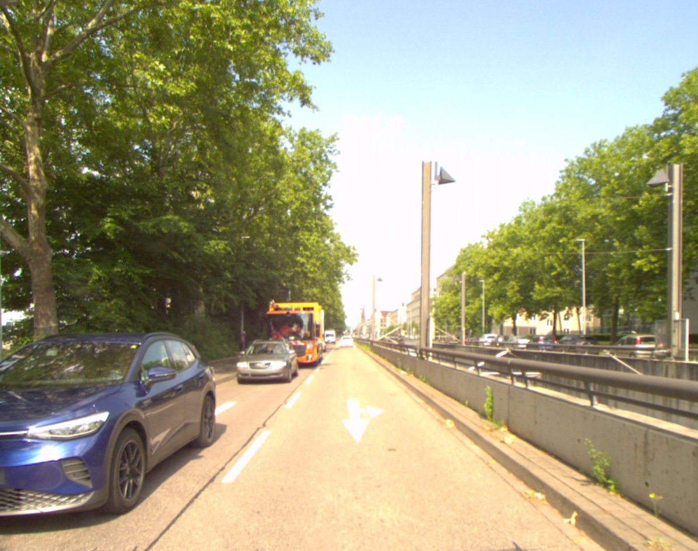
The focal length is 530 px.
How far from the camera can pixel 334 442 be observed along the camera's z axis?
797cm

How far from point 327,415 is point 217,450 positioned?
137 inches

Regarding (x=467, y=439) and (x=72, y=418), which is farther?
(x=467, y=439)

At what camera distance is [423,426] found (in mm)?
9235

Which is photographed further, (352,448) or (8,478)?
(352,448)

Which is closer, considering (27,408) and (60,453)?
(60,453)

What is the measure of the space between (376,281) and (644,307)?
2043 cm

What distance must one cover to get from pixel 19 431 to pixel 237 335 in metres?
36.8

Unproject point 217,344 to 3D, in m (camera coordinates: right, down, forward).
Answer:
(-8.02, 4.30, 31.77)

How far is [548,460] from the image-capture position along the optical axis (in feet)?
18.5

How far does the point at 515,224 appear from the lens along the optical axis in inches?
2504

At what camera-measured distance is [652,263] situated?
35.5 metres

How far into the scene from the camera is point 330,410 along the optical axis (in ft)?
37.1

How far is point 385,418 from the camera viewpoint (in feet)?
33.5

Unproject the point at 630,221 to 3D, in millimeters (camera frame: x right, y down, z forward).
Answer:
(20233, -3668, 39192)

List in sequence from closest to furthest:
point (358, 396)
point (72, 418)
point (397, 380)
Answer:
point (72, 418), point (358, 396), point (397, 380)

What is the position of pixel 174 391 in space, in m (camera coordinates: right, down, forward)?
(-1.99, 1.33, 5.88)

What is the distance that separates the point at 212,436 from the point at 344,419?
3.38 meters

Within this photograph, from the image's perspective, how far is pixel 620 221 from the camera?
39.5 metres

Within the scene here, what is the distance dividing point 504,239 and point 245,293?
38770 millimetres

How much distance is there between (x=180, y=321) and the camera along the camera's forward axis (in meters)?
25.5

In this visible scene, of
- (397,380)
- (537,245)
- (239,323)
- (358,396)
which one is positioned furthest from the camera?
(537,245)

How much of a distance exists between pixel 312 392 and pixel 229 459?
8216 mm
